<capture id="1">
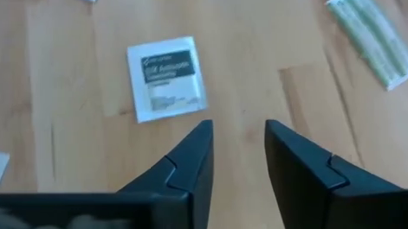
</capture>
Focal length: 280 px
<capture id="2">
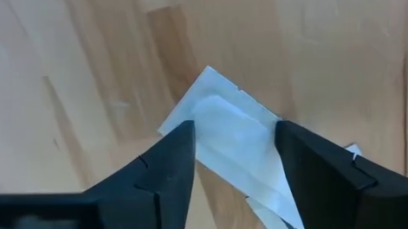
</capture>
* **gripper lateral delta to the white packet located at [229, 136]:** Left: 0.7 cm
